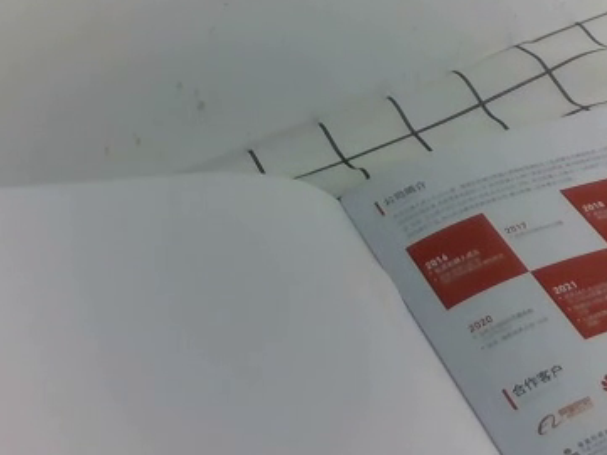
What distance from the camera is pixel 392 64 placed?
63.7 centimetres

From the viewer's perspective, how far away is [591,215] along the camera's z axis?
0.588m

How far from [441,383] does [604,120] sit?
0.781 feet

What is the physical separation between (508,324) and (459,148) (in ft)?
0.474

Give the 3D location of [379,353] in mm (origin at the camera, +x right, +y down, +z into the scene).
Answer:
(38, 64, 519)

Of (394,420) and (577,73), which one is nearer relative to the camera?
(394,420)

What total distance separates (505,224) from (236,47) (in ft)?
0.602

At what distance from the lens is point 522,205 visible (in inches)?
23.52

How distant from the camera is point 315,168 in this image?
2.054 feet

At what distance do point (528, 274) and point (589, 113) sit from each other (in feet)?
0.489

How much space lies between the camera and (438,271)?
1.847ft

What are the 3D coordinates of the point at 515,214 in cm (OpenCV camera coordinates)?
(12.3, -0.8, 59.3)

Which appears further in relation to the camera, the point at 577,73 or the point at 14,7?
the point at 577,73

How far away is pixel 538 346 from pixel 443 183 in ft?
0.434

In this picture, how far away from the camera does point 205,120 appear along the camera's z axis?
0.589 metres

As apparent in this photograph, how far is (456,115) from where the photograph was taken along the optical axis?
658 millimetres

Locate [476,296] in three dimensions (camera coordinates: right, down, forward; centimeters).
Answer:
(9.3, 3.7, 54.8)

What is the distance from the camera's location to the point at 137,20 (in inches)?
20.51

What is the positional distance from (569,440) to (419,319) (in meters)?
0.099

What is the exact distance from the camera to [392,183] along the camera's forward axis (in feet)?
2.027
